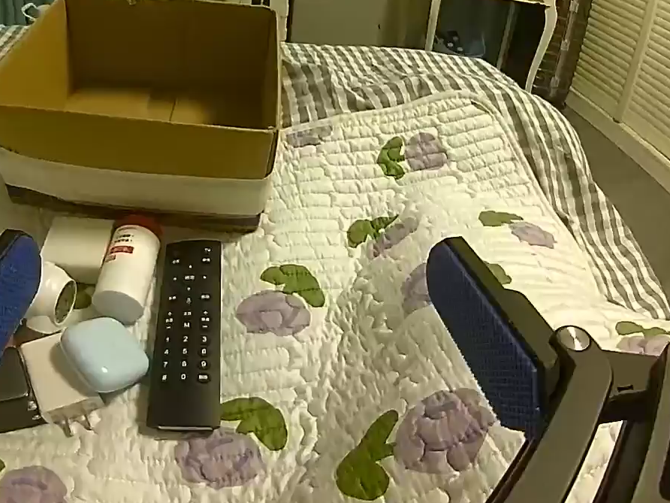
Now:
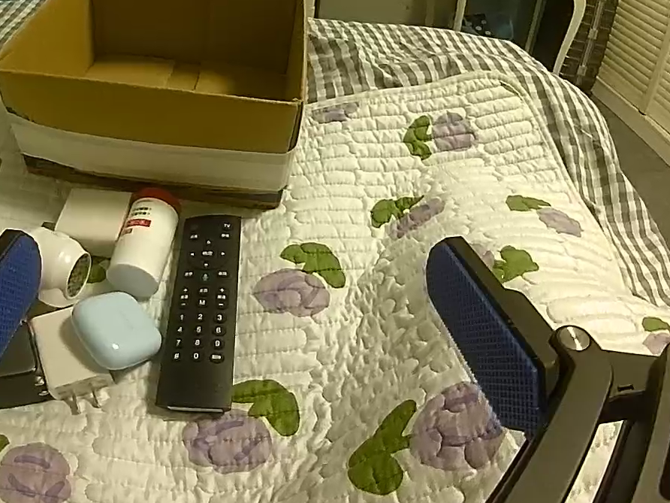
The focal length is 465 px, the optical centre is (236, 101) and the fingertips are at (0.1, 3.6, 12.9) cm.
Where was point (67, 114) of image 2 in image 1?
[49, 145]
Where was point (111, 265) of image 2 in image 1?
[96, 292]
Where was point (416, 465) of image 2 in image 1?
[401, 470]
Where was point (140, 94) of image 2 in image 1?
[119, 124]
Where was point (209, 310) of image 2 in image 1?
[194, 333]
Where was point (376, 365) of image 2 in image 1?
[358, 380]
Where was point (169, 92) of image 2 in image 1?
[148, 122]
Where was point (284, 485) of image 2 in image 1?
[275, 497]
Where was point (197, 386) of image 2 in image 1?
[186, 406]
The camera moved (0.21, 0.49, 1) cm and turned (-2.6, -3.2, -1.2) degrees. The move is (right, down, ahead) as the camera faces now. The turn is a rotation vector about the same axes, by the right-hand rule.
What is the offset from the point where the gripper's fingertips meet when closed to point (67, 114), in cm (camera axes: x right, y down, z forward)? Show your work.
Same point in image 1: (49, 145)
Lens distortion: too large to triangulate
Depth by eye ≈ 30.5 cm
Right of the camera ≈ -11.6 cm
Down from the camera ≈ 0.9 cm
Offset = (right, down, depth) − fingertips = (-11.6, 0.9, 30.5) − (0.1, 3.6, 12.9) = (-11.7, -2.7, 17.6) cm
Between the fingers? no
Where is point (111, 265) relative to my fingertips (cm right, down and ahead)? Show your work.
Same point in image 1: (96, 292)
Lens distortion: too large to triangulate
Depth by eye ≈ 27.3 cm
Right of the camera ≈ -7.9 cm
Down from the camera ≈ 10.4 cm
Offset = (right, down, depth) − fingertips = (-7.9, 10.4, 27.3) − (0.1, 3.6, 12.9) = (-8.0, 6.8, 14.4) cm
Between the fingers? no
